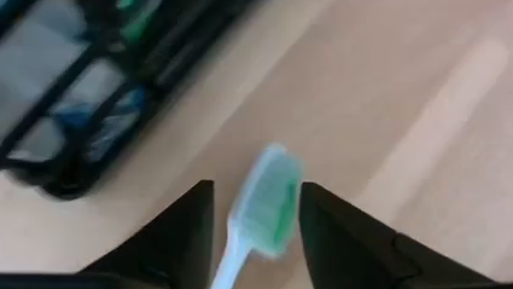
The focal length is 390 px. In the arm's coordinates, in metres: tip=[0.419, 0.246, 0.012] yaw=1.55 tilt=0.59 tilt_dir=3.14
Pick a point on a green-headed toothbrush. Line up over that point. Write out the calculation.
Green-headed toothbrush: pixel (260, 215)
Going straight down, the gripper lands at: (255, 198)
Gap right in the image ~ 0.001 m
Gap up in the image ~ -0.005 m
Image right, in the arm's axes = (cos(yaw), sin(yaw)) = (cos(1.55), sin(1.55)) = (0.021, 1.000)
Image up, in the arm's axes = (-sin(yaw), cos(yaw)) = (-1.000, 0.021)
Move = gap right * image right + gap up * image up = 0.001 * (0.021, 1.000) + (-0.005) * (-1.000, 0.021) = (0.005, 0.001) m
Target = tip + move = (0.419, 0.246) + (0.005, 0.001) = (0.424, 0.247) m
Distance to move = sqrt(0.005**2 + 0.001**2) = 0.005 m
Already lined up (within 0.02 m)? 0.005 < 0.02, so yes
